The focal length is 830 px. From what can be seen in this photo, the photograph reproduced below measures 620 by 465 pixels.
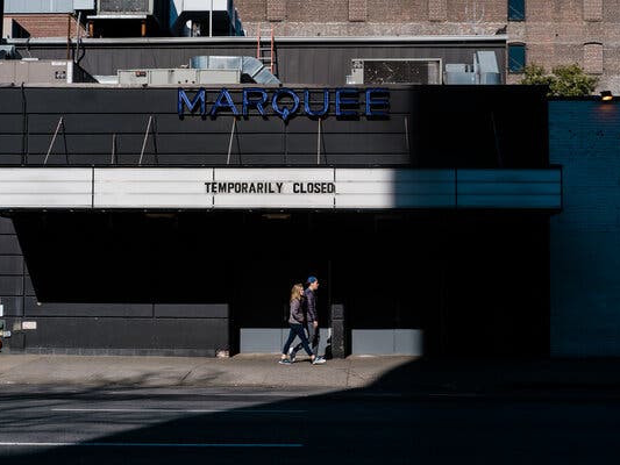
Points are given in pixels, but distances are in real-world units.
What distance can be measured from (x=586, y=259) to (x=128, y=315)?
10.6 meters

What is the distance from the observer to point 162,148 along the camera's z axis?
19.0 meters

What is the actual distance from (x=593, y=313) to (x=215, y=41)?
41.7 ft

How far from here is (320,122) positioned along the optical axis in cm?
1889

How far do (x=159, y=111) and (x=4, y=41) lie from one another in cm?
861

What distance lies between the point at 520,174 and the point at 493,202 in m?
0.77

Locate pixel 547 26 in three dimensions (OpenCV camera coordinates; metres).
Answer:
(16.27, -14.16, 56.83)

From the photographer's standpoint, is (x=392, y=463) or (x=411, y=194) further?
(x=411, y=194)

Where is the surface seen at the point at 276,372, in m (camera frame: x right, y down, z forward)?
(-0.68, 2.82, 16.73)

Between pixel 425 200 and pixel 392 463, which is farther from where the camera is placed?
pixel 425 200

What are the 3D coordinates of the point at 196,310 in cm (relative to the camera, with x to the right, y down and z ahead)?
(-260, 179, 1906)

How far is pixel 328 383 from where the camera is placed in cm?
1562

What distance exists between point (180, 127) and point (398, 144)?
496 cm

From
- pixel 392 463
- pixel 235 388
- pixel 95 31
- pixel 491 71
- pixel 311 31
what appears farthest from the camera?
pixel 311 31

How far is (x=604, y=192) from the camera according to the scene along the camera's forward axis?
62.1 feet

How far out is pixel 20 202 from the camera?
55.7 ft

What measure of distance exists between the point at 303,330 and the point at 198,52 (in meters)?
10.1

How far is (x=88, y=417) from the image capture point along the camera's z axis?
1118cm

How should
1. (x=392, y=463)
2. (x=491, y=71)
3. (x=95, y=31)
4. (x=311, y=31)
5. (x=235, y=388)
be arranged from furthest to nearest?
(x=311, y=31) → (x=95, y=31) → (x=491, y=71) → (x=235, y=388) → (x=392, y=463)

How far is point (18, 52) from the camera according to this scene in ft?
74.5

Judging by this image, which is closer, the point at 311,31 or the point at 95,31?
the point at 95,31

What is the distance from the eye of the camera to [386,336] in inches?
762

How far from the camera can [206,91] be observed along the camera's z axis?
1893 centimetres
